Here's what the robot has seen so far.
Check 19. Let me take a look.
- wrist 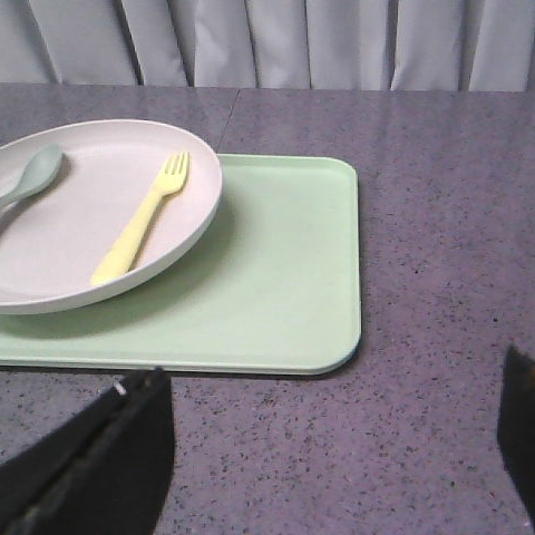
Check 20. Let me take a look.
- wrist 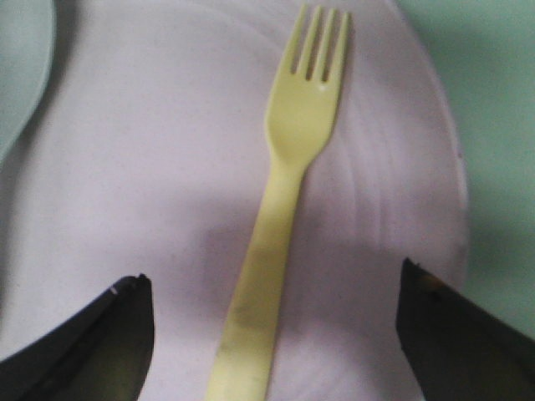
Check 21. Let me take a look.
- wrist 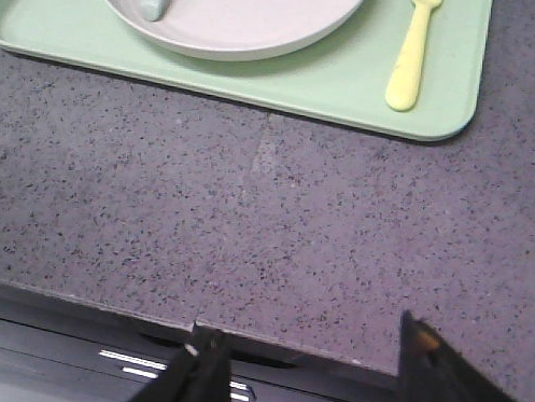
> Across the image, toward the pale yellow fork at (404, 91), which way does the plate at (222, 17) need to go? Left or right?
Right.
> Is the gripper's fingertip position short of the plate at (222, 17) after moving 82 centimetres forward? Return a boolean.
False
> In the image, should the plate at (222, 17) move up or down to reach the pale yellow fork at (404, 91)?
Down.
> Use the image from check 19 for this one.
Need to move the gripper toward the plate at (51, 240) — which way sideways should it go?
Left.
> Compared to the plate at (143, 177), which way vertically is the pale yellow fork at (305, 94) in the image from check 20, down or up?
Up.
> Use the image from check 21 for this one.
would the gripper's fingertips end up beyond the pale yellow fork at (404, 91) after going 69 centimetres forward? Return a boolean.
True
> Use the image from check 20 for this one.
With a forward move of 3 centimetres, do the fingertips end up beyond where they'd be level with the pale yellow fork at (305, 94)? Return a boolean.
False
